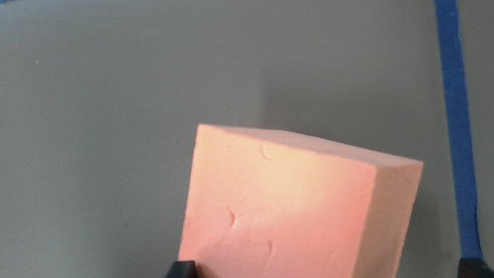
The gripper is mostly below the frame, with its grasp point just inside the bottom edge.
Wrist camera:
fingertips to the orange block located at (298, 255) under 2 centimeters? no
